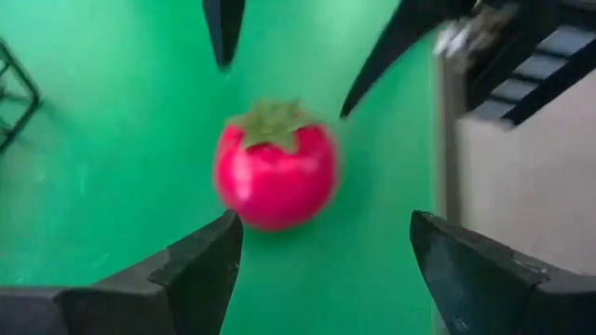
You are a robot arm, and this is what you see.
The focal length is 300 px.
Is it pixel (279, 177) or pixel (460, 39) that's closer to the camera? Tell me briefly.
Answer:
Of pixel (279, 177) and pixel (460, 39), the camera is closer to pixel (279, 177).
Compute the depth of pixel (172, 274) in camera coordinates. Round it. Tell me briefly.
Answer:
The distance between the lens and pixel (172, 274) is 6 cm.
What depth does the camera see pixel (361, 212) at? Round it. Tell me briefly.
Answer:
Pixel (361, 212) has a depth from the camera of 20 cm.
